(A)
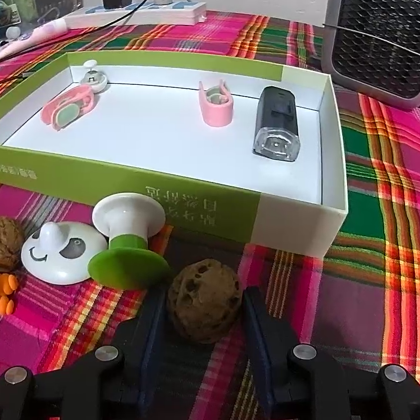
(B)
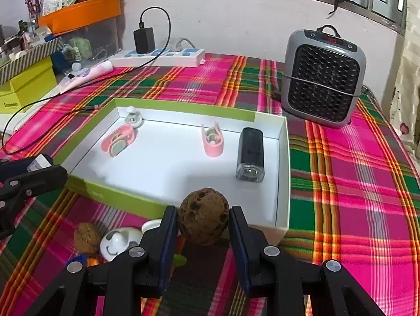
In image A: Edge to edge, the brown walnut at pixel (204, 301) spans 27 millimeters.
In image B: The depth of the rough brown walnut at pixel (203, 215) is 104 millimeters.
